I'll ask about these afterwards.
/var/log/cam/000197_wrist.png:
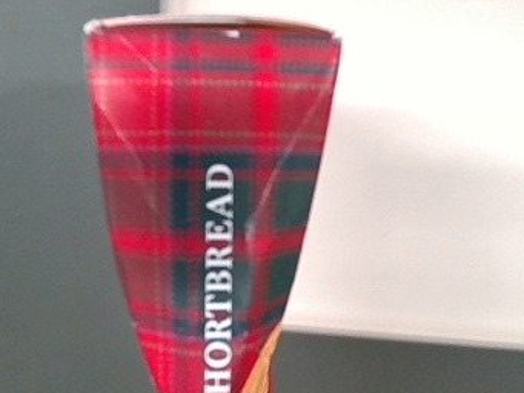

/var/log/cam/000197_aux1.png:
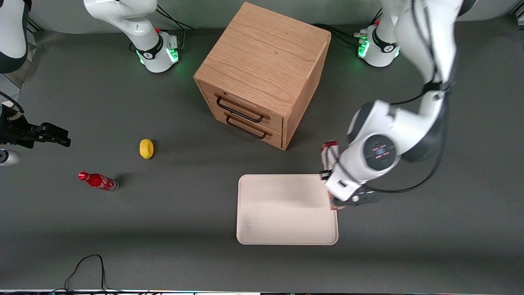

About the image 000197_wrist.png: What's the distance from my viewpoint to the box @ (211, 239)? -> About 0.100m from the camera.
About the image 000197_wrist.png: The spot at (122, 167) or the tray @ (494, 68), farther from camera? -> Looks like the tray @ (494, 68).
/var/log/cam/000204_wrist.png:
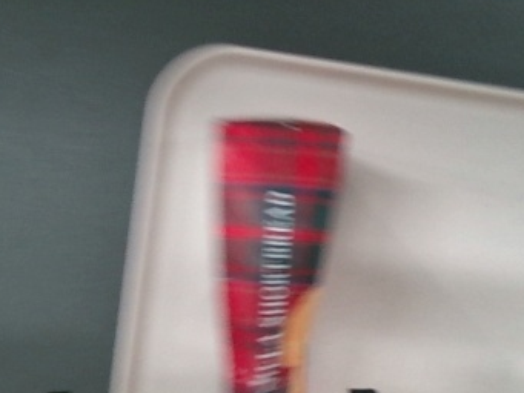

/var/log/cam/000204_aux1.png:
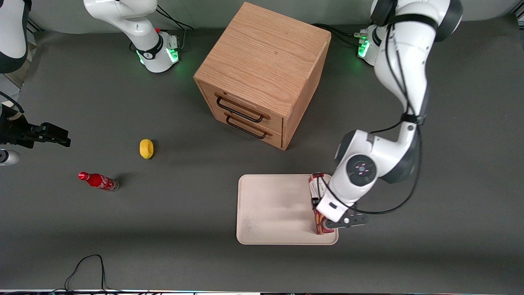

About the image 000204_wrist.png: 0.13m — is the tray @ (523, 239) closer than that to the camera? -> Nope.
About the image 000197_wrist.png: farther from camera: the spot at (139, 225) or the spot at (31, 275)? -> Farther: the spot at (31, 275)
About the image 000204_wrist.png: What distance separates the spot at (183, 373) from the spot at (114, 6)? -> Roughly 0.174m.
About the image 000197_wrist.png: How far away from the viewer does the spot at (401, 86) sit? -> Somewhere near 0.327m.
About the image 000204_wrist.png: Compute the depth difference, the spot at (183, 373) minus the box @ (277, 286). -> Just about 0.083m.
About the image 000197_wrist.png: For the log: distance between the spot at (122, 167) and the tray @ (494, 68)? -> Straight line: 0.279m.
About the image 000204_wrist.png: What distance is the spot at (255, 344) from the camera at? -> Close to 0.197m.
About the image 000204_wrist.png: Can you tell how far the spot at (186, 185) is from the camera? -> Around 0.277m.
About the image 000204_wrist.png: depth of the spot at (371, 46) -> I'd say 0.282m.
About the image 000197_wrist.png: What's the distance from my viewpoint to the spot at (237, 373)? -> The spot at (237, 373) sits about 0.105m away.
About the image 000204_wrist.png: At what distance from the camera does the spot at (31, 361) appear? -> Close to 0.275m.
